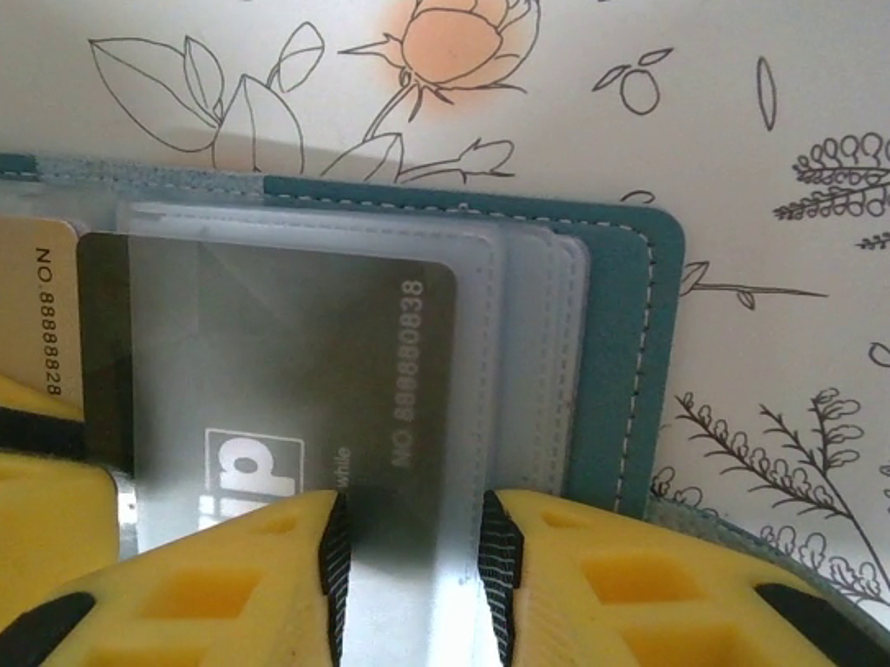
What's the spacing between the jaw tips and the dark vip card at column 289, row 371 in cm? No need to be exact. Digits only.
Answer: 3
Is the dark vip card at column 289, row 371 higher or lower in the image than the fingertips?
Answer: higher
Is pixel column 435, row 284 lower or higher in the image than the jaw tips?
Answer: higher
